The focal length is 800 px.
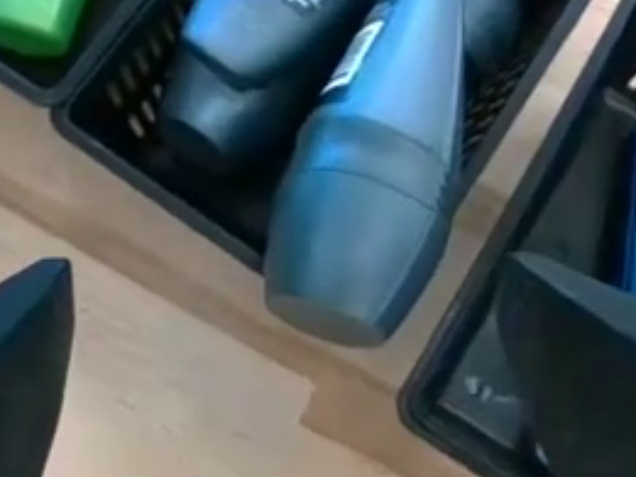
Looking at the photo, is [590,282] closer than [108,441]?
Yes

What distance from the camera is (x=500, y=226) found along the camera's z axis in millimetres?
224

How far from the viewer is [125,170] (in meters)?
0.221

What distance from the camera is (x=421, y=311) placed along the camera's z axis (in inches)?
10.70

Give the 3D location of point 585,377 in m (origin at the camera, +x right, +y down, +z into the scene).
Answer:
(0.028, 0.015, 0.091)

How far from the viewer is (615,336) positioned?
8.5 centimetres

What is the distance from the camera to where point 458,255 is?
0.908 feet

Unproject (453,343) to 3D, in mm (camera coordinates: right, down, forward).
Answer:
(36, 28, 224)

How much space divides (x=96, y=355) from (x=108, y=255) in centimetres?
3.4

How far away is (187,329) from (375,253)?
0.332 ft

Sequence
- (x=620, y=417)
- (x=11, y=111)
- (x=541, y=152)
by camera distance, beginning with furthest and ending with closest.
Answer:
1. (x=11, y=111)
2. (x=541, y=152)
3. (x=620, y=417)

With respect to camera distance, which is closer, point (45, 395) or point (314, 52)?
point (45, 395)

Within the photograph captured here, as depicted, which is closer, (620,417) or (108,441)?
(620,417)

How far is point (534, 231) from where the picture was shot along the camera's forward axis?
0.910 ft

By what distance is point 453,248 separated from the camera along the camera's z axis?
277mm

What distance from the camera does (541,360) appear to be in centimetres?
10.0

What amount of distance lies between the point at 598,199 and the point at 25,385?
236 mm

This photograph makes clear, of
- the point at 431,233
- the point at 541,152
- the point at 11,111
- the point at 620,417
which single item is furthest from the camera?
the point at 11,111

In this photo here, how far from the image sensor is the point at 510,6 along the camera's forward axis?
0.261 meters

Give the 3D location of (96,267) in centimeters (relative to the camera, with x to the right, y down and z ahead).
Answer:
(-7.7, 1.0, 26.9)

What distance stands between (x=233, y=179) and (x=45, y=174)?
7.1 cm

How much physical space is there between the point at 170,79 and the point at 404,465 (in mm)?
142

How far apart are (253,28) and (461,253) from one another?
0.361 ft
